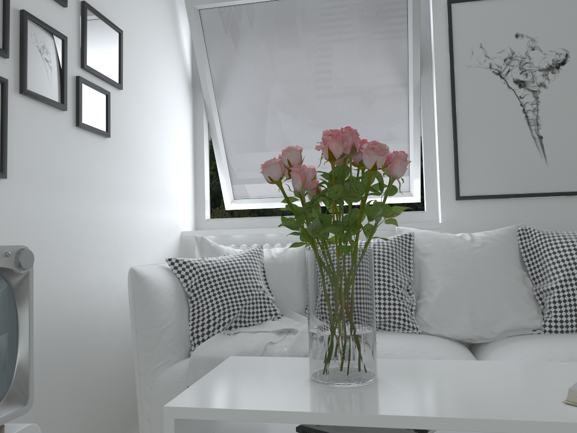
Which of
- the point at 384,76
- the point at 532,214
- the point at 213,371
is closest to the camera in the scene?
the point at 213,371

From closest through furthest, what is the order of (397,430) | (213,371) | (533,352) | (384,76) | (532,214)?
(397,430) → (213,371) → (533,352) → (532,214) → (384,76)

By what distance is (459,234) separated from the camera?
2.29m

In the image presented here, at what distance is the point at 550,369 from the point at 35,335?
153 centimetres

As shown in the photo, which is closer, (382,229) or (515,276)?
(515,276)

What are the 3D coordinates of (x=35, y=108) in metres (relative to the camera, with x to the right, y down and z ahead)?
(-0.85, -0.36, 1.67)

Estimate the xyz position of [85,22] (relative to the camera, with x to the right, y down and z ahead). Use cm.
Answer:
(-79, -75, 195)

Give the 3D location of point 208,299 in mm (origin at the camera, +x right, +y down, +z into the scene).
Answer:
(-326, 335, 2027)

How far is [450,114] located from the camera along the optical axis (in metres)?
2.65

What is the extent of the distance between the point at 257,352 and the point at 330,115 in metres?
1.74

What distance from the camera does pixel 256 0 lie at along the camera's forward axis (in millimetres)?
2784

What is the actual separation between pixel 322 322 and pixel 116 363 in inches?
51.9

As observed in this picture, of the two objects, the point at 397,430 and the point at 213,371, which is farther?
the point at 213,371

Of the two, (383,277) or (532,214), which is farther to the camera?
(532,214)

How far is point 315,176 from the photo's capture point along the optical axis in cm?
134

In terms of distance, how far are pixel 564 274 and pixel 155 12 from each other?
2.30 metres

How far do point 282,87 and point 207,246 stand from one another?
1205 millimetres

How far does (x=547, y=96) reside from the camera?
255 cm

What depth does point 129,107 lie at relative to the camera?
2298mm

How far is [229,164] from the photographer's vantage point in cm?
329

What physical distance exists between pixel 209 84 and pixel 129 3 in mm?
777

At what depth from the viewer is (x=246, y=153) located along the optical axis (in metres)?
3.23

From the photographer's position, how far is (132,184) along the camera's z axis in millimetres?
2302
